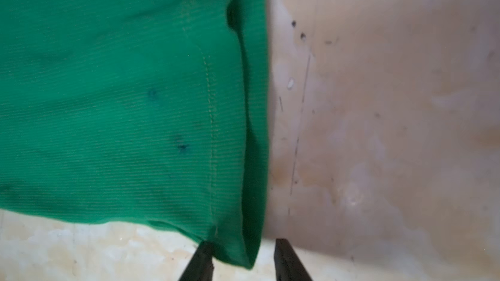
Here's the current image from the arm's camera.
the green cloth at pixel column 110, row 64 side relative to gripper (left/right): Left.
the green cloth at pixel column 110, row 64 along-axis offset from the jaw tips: 3.1 cm.
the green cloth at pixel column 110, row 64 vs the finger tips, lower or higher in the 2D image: Higher.
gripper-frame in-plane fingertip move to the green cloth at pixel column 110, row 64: 5.6 cm to the left and 7.7 cm up.
